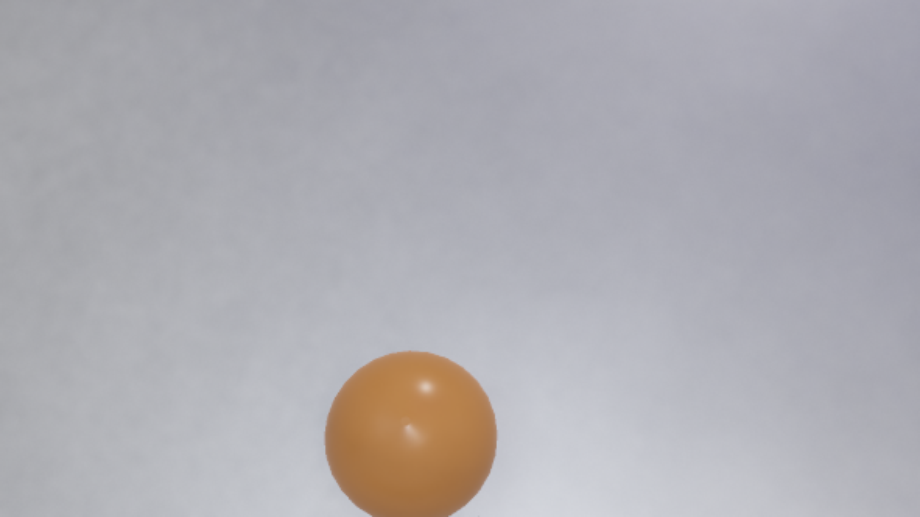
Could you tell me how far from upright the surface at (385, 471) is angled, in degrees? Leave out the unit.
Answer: 55
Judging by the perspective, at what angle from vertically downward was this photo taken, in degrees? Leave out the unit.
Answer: 18
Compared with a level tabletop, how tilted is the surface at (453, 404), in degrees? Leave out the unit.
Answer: 35
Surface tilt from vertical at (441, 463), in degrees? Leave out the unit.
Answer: 54
